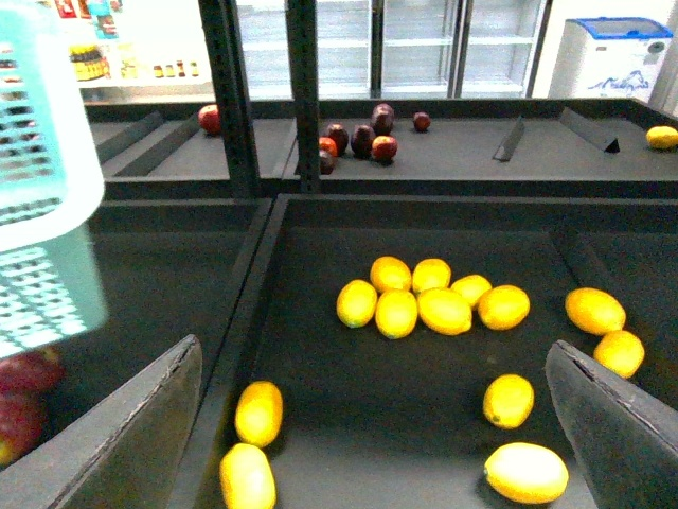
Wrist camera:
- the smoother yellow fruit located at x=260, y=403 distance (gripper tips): 448 millimeters.
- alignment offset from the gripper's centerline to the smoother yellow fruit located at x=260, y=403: Left: 105 millimeters, down: 336 millimeters.
